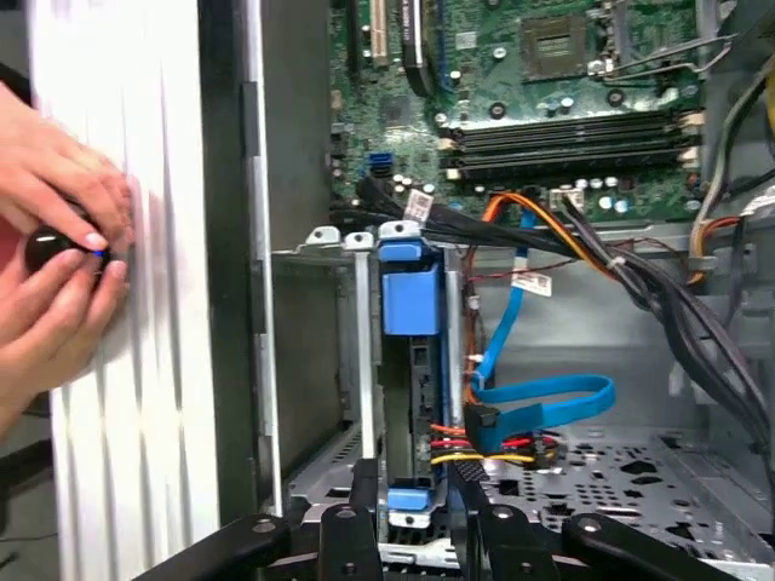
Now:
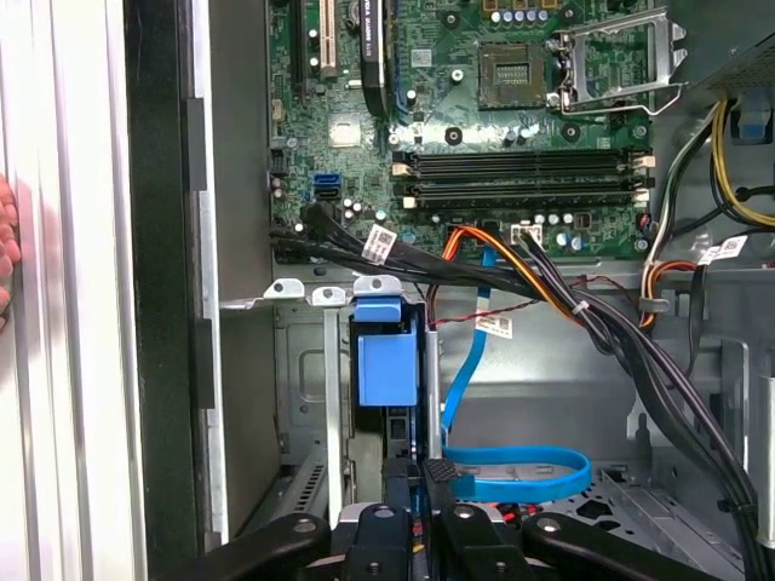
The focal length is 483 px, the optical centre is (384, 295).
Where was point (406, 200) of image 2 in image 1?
[450, 171]
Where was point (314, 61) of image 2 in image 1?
[367, 52]
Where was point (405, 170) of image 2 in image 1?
[449, 144]
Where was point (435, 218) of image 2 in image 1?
[479, 188]
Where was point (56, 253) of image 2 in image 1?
[160, 235]
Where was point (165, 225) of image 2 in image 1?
[227, 184]
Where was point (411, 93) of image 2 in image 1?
[454, 73]
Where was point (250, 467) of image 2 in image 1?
[309, 408]
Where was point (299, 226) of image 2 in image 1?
[356, 201]
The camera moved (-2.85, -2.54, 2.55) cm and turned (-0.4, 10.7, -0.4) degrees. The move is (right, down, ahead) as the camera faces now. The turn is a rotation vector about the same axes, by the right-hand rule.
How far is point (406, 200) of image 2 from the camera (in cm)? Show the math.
In image 1: (450, 171)
Lens distortion: small
With the camera's turn undone = (450, 171) rotated by (0.4, -10.7, 0.4) degrees = (360, 169)
Disparity in x = 360 − 406 = -46 px
Pixels from centre = 360 − 384 = -24 px
Depth = (focal length × move right − pixels from centre × move ahead) / disparity = (483 × (-2.85) − (-24) × 2.55) / (-46) = (-1376.55 − (-61.2)) / (-46) = -1315.35 / (-46) = 28.6 cm
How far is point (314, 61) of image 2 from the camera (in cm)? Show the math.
In image 1: (367, 52)
Lens distortion: small
With the camera's turn undone = (367, 52) rotated by (0.4, -10.7, 0.4) degrees = (277, 41)
Disparity in x = 277 − 314 = -37 px
Pixels from centre = 277 − 384 = -107 px
Depth = (focal length × move right − pixels from centre × move ahead) / disparity = (483 × (-2.85) − (-107) × 2.55) / (-37) = (-1376.55 − (-272.85)) / (-37) = -1103.7 / (-37) = 29.8 cm
